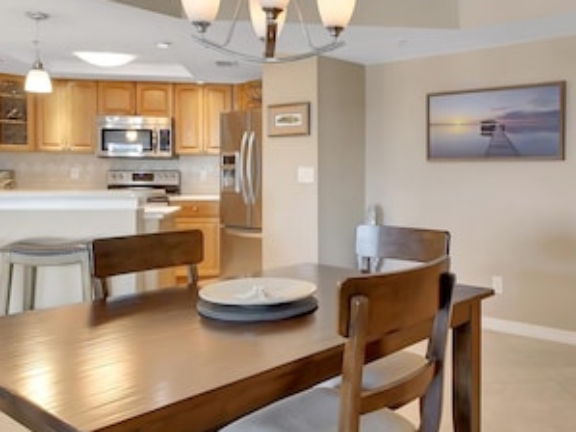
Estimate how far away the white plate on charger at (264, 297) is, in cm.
189.0
